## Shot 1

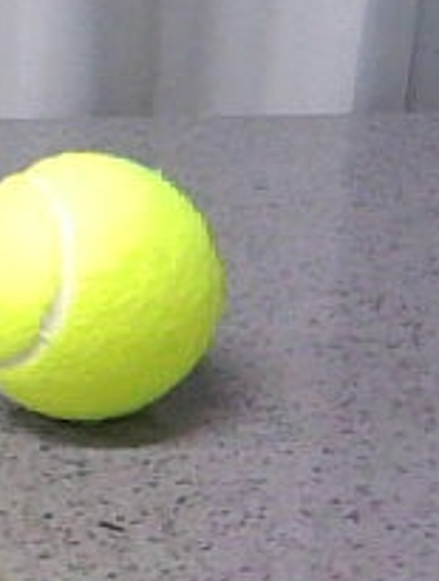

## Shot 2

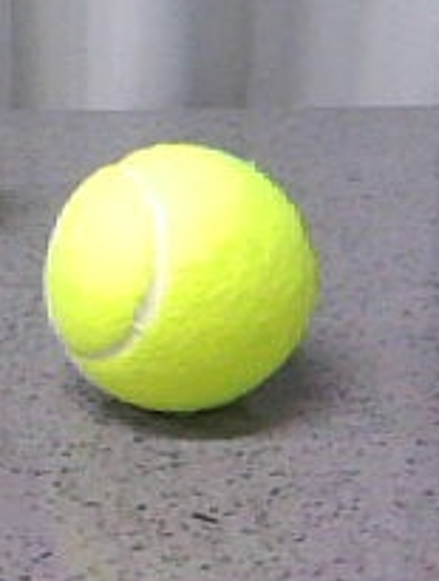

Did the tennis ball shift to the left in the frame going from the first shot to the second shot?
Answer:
no
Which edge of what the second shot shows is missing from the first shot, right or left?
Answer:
left
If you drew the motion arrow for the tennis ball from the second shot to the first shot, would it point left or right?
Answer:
left
